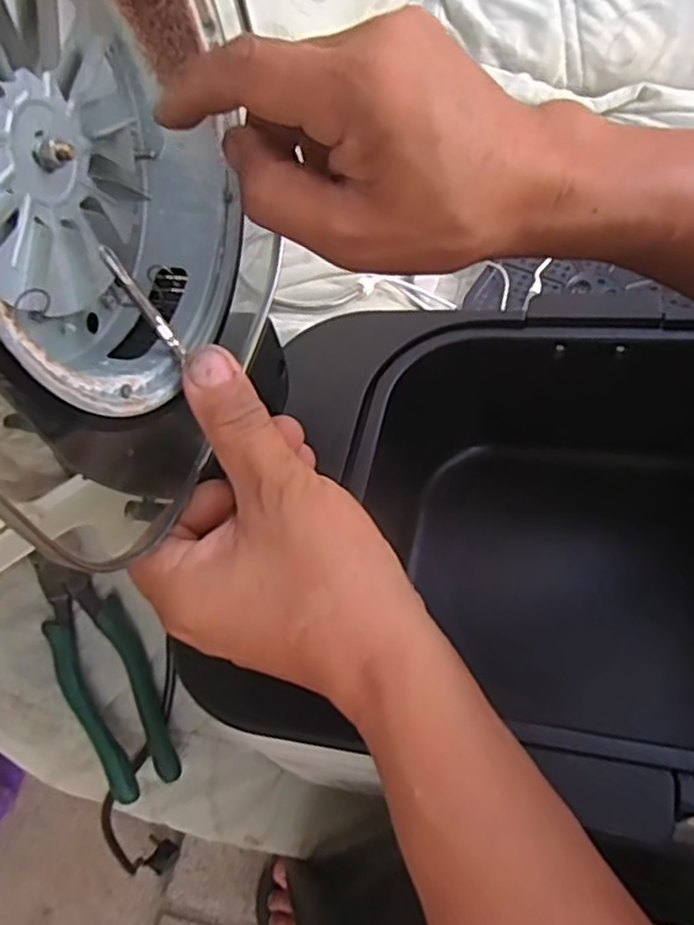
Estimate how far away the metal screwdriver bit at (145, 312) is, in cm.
28.0
